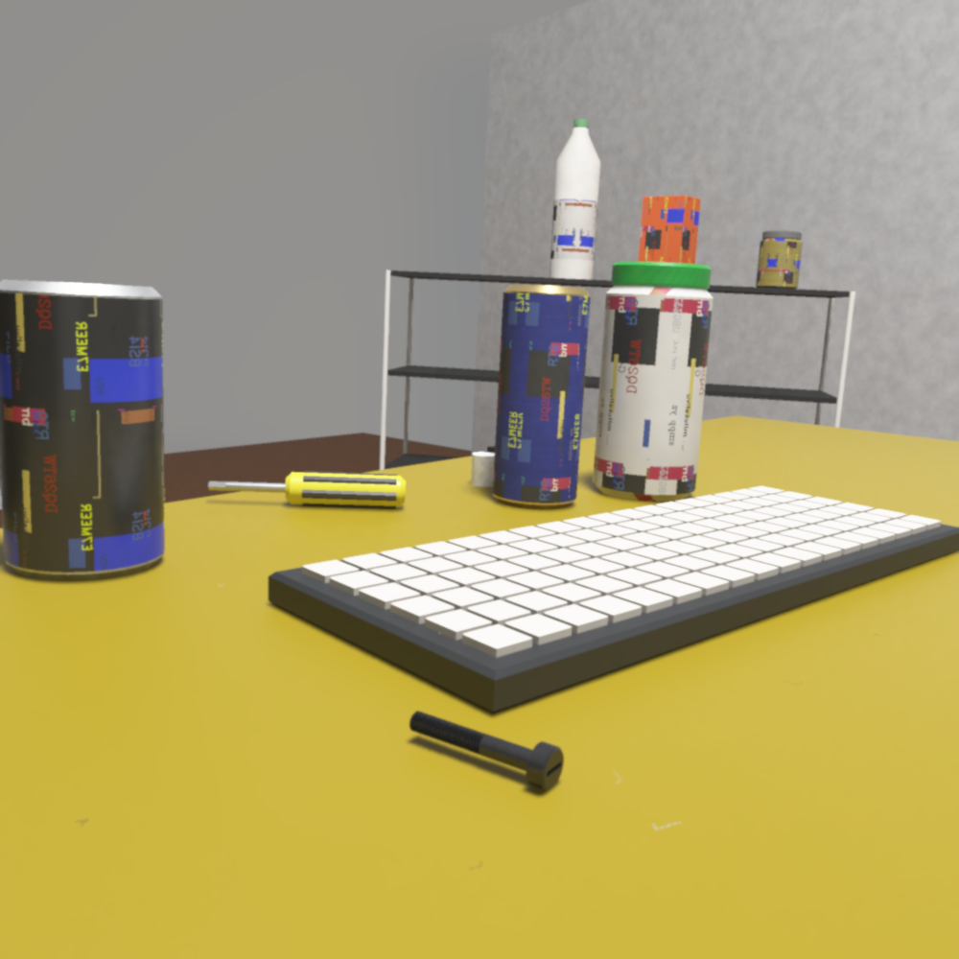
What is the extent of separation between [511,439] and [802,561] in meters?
0.20

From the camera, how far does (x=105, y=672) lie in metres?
0.31

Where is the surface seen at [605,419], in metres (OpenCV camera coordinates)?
(0.083, -0.039, 0.630)

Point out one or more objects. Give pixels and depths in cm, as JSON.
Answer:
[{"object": "keyboard", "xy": [600, 587], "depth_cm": 36.8}]

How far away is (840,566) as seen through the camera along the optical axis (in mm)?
433

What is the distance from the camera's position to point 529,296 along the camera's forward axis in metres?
0.56

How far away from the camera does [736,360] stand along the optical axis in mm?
4292

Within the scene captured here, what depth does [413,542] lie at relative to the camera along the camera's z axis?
49.1cm

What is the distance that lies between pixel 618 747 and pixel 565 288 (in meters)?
0.34

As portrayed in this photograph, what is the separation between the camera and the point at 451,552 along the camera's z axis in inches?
16.10

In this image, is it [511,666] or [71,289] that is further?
[71,289]

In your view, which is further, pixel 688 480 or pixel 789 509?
pixel 688 480

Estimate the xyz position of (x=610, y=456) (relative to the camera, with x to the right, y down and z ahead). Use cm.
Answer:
(8.6, -1.5, 62.7)

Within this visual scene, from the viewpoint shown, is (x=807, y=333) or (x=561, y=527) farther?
(x=807, y=333)

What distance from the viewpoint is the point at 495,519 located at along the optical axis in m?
0.55

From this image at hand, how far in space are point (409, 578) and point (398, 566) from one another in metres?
0.01

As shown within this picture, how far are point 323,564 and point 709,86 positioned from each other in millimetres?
4470

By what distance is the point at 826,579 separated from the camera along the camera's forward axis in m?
0.42
